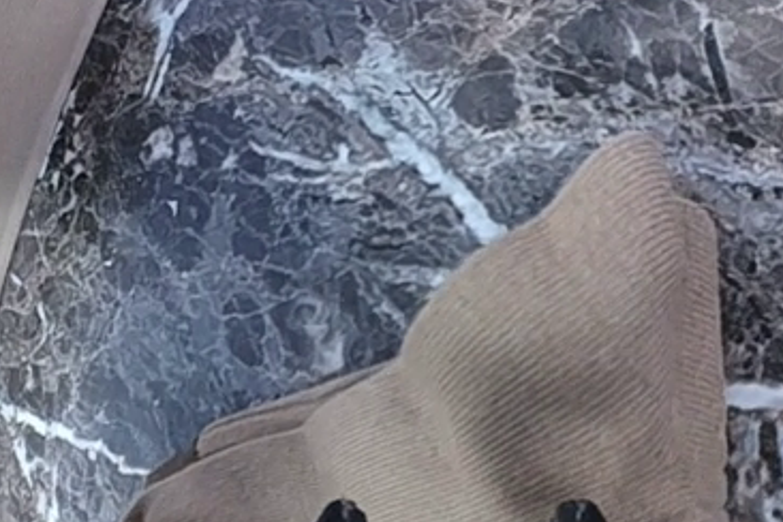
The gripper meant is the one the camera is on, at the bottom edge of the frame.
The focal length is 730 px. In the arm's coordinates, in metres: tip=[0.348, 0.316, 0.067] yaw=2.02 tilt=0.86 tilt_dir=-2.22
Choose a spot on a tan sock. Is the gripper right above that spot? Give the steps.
Tan sock: pixel (555, 379)
Where the gripper would land: (561, 464)
Offset right in the picture ≈ -0.001 m
Offset up in the picture ≈ 0.013 m
Picture right, in the arm's axes = (cos(yaw), sin(yaw)) = (cos(2.02), sin(2.02)) = (-0.434, 0.901)
Picture up, in the arm's axes = (-sin(yaw), cos(yaw)) = (-0.901, -0.434)
Move = offset right * picture right + offset up * picture up = -0.001 * (-0.434, 0.901) + 0.013 * (-0.901, -0.434) = (-0.011, -0.007) m
Target = tip + move = (0.348, 0.316) + (-0.011, -0.007) = (0.337, 0.309) m
Length of the move = sqrt((-0.011)^2 + (-0.007)^2) = 0.013 m
Lined up (within 0.02 m)? 0.013 < 0.02, so yes
